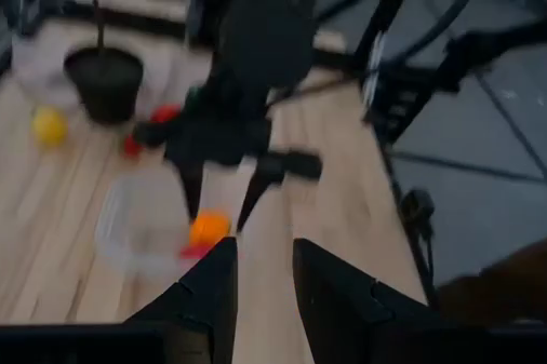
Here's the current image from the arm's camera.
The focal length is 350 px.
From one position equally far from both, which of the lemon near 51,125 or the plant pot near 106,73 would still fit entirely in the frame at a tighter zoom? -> the lemon
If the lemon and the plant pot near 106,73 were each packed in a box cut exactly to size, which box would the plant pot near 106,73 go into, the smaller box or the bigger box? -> the bigger box
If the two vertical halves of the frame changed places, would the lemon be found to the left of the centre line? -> no
